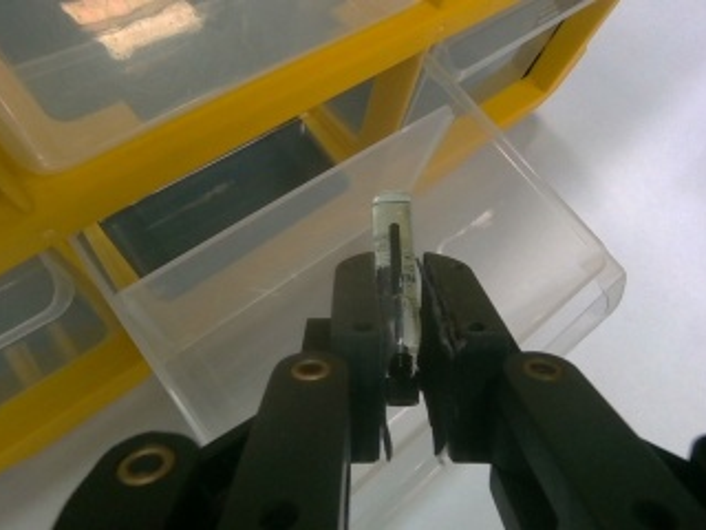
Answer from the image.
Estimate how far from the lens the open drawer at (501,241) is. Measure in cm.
about 25.4 centimeters
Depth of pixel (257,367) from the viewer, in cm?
about 20.8 centimeters
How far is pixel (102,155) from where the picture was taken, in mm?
about 105 millimeters
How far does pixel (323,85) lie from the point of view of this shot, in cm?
about 13.0 centimeters
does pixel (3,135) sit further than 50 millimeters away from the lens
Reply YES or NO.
YES
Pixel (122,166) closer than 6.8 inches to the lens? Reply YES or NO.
YES
